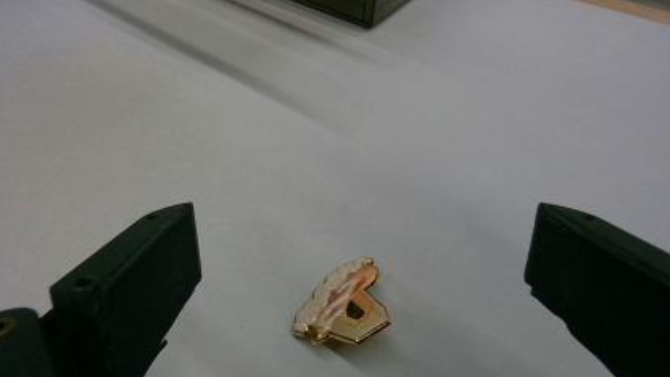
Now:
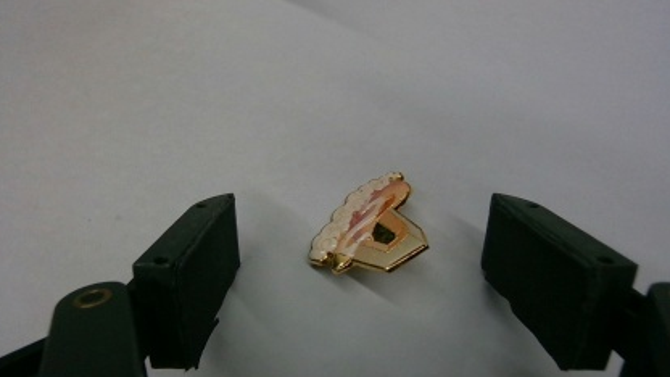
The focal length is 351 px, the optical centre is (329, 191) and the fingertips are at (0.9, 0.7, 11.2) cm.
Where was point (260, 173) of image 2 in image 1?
[254, 253]
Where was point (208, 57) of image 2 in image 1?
[215, 150]
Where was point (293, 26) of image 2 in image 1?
[287, 126]
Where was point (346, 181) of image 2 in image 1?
[326, 263]
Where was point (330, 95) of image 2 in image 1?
[316, 188]
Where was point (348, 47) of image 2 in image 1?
[332, 147]
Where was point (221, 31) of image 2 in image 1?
[227, 128]
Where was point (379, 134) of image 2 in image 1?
[355, 223]
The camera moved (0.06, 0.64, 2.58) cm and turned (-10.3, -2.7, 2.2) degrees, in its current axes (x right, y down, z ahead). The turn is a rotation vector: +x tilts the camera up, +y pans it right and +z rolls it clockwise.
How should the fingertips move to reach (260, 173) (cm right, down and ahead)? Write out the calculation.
In image 1: (254, 253)
Lens distortion: small
Without the rotation = (254, 253) rotated by (10.3, 2.7, -2.2) degrees = (273, 191)
Shift in y = 191 − 173 = 18 px
Pixels from centre = 191 − 191 = 0 px
Depth = (focal length × move down − pixels from centre × move ahead) / shift = (351 × 0.64 − 0 × 2.58) / 18 = (224.64 − 0) / 18 = 224.64 / 18 = 12.5 cm
Right of the camera = (x − centre x) × depth / focal length = (260 − 329) × 12.5 / 351 = -2.5 cm
Down from the camera = (y − centre y) × depth / focal length = (173 − 191) × 12.5 / 351 = -0.6 cm
From the fingertips = (right, down, depth) − fingertips = (-2.5, -0.6, 12.5) − (0.9, 0.7, 11.2) = (-3.4, -1.3, 1.3) cm
Between the fingers? no
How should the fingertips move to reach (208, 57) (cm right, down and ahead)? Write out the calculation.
In image 1: (215, 150)
Lens distortion: small
Without the rotation = (215, 150) rotated by (10.3, 2.7, -2.2) degrees = (226, 89)
Shift in y = 89 − 57 = 32 px
Pixels from centre = 89 − 191 = -102 px
Depth = (focal length × move down − pixels from centre × move ahead) / shift = (351 × 0.64 − (-102) × 2.58) / 32 = (224.64 − (-263.16)) / 32 = 487.8 / 32 = 15.2 cm
Right of the camera = (x − centre x) × depth / focal length = (208 − 329) × 15.2 / 351 = -5.2 cm
Down from the camera = (y − centre y) × depth / focal length = (57 − 191) × 15.2 / 351 = -5.8 cm
From the fingertips = (right, down, depth) − fingertips = (-5.2, -5.8, 15.2) − (0.9, 0.7, 11.2) = (-6.1, -6.5, 4.0) cm
Between the fingers? no
